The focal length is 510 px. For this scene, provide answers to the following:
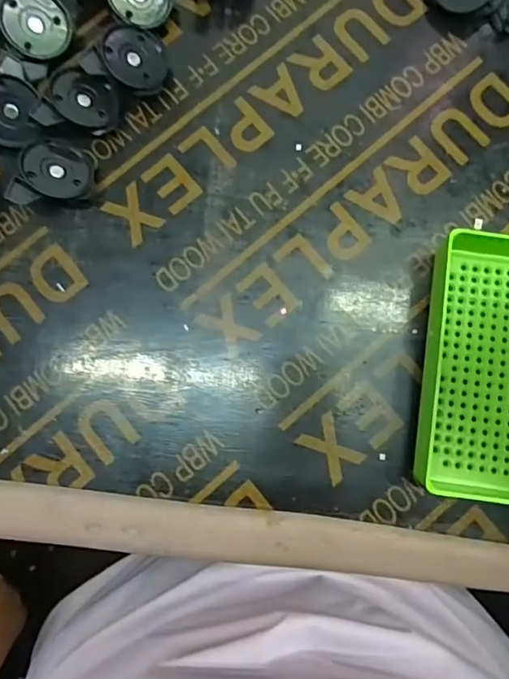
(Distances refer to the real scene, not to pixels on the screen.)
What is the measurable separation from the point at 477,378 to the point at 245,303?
0.149 meters

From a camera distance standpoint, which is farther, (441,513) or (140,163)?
(140,163)

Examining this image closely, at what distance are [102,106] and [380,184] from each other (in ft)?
0.619

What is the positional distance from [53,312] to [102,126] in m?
0.125

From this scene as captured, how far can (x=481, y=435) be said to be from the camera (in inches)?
11.71

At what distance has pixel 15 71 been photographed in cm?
32.4

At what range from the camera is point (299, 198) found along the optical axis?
1.083 ft

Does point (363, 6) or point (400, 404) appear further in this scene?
point (363, 6)

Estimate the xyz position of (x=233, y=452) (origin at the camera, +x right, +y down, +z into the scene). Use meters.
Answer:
(-0.013, 0.070, 0.316)

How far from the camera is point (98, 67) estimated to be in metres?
0.318

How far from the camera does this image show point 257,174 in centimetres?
33.3

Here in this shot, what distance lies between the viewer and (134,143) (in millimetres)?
340

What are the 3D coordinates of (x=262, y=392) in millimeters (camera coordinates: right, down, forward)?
(5, 33, 317)

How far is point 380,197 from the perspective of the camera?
12.91 inches

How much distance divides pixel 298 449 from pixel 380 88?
0.245 m

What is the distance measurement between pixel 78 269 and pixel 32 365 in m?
0.067

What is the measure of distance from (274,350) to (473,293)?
127mm

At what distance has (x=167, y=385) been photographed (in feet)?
1.050

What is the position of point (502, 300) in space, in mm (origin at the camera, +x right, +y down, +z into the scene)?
(152, -24, 306)

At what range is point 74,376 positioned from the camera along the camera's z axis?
323 millimetres
